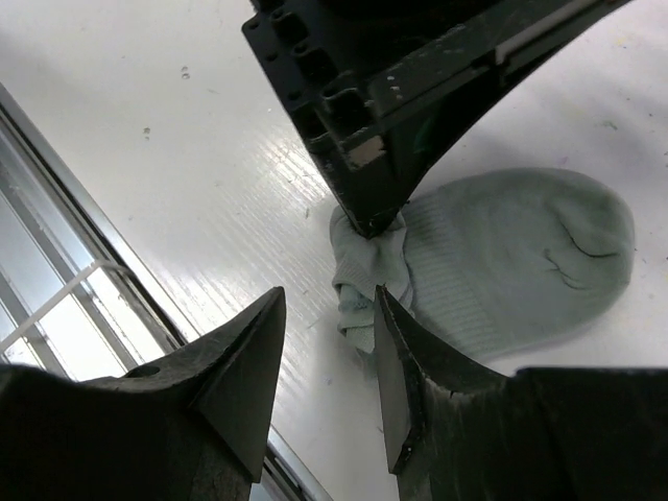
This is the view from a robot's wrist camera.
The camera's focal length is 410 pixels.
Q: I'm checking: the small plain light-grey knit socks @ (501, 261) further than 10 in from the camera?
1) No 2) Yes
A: 1) No
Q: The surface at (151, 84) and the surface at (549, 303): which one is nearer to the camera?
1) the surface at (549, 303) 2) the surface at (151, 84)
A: 1) the surface at (549, 303)
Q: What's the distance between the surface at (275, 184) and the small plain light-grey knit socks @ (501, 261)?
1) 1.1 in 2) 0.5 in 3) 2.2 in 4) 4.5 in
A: 4) 4.5 in
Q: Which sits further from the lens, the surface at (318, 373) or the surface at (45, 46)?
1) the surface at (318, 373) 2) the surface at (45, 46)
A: 2) the surface at (45, 46)
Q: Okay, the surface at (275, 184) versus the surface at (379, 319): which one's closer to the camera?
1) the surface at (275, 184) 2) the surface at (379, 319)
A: 2) the surface at (379, 319)
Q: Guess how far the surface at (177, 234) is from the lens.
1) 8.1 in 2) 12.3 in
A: 1) 8.1 in
